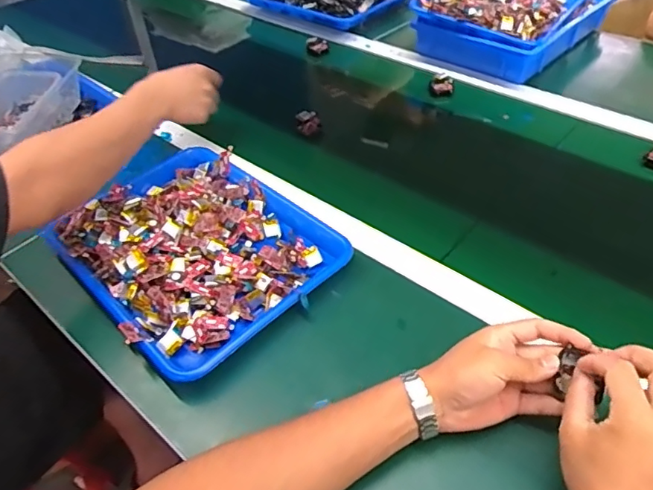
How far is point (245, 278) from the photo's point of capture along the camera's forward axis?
59.3 centimetres

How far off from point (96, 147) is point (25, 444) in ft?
1.300

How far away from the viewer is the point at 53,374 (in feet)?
2.246

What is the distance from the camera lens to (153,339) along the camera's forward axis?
0.538 metres

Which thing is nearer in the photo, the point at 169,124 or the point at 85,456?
the point at 169,124

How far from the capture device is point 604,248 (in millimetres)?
1209

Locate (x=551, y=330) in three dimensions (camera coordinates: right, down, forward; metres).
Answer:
(0.189, 0.072, 0.444)

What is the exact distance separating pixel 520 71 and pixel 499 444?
638 millimetres

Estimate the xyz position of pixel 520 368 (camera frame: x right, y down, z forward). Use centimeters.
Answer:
(15.8, 10.0, 42.9)

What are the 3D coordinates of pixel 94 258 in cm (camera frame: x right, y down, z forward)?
(-26.9, 1.6, 61.3)

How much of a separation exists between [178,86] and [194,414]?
421 millimetres

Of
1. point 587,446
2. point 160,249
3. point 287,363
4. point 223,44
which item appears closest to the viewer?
point 587,446

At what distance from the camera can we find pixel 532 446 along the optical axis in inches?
17.61

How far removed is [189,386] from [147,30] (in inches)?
51.45

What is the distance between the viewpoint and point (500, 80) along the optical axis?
35.61 inches

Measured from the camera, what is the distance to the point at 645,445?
13.30 inches

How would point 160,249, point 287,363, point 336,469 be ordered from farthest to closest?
point 160,249
point 287,363
point 336,469

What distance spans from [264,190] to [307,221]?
6.8cm

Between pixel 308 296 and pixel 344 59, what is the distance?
809mm

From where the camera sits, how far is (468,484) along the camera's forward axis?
17.11 inches

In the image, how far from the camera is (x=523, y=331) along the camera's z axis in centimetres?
45.4

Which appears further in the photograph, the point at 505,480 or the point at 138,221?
the point at 138,221

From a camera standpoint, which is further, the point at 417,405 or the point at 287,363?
the point at 287,363
